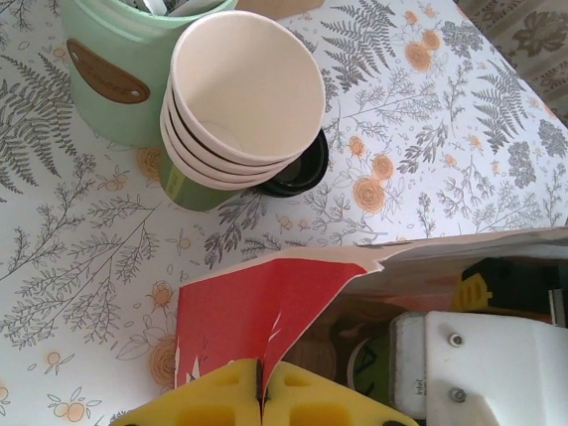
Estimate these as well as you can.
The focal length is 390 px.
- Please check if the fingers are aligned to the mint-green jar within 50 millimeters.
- No.
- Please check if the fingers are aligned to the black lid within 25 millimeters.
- No.
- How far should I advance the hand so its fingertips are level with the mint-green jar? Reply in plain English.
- It's 173 millimeters.
